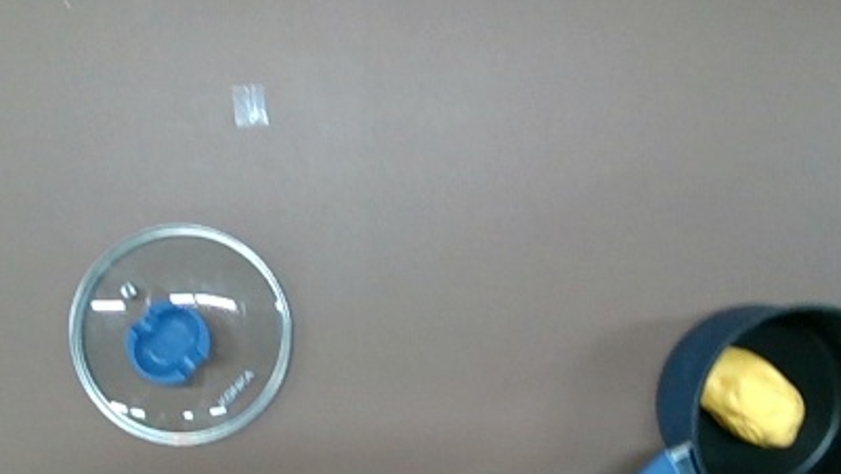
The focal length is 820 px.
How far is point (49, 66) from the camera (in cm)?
62.8
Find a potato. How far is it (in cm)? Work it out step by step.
Pixel: (753, 397)
Opposite edges: (709, 370), (800, 431)
Size in pixels = √((800 - 709)² + (431 - 370)²) = 110 px
Physical size ≈ 8.2 cm
Distance from the camera = focal length × physical size / size in pixels = 820 × 8.2 / 110 = 61.1 cm
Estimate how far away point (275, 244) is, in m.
0.640
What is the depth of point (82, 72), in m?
0.629
